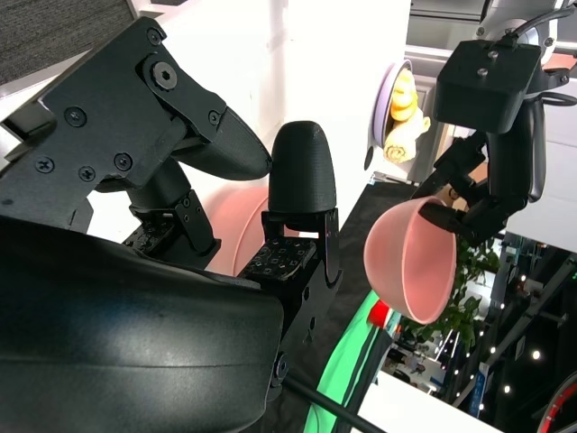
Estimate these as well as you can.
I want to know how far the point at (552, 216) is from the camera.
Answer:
Looks like 80.7 in.
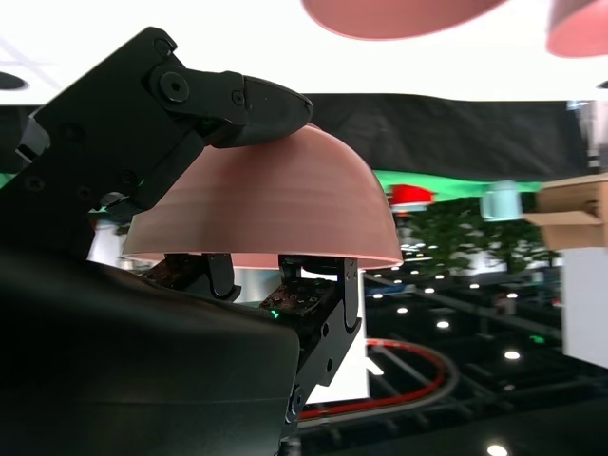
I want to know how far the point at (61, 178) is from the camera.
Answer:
Looks like 2.6 in.
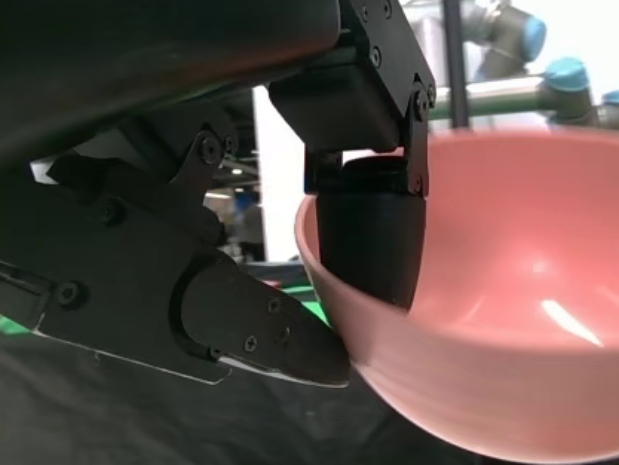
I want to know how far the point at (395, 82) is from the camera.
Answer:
Looks like 4.7 in.
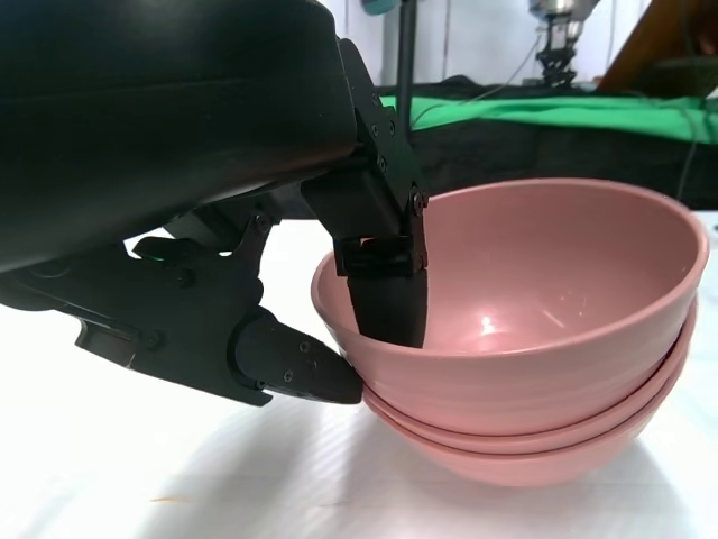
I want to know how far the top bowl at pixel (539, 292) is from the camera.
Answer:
Looks like 7.6 in.
